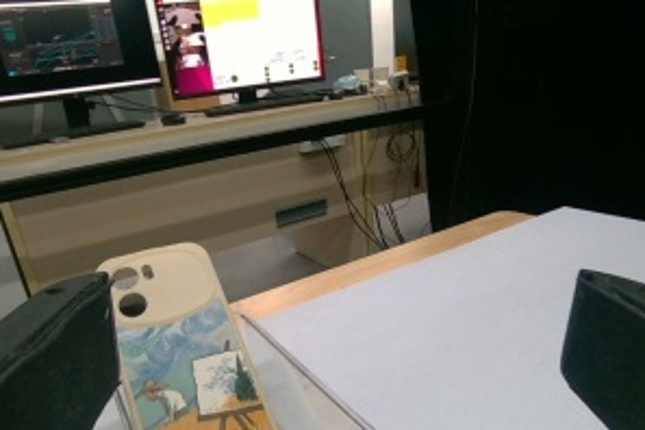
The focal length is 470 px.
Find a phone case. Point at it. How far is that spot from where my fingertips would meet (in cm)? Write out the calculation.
Where the fingertips would meet: at (327, 291), depth: about 11.4 cm
Phone case: at (205, 428), depth: about 28.2 cm
Forward = object depth - fingertip depth = 28.2 - 11.4 = 16.8 cm
Right of the fingertips: about -5.9 cm
Down from the fingertips: about 9.3 cm
Distance = sqrt(forward^2 + right^2 + down^2) = sqrt(16.8^2 + (-5.9)^2 + 9.3^2) = 20.1 cm
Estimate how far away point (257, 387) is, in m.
0.302
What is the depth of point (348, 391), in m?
0.359
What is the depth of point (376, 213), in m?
1.857
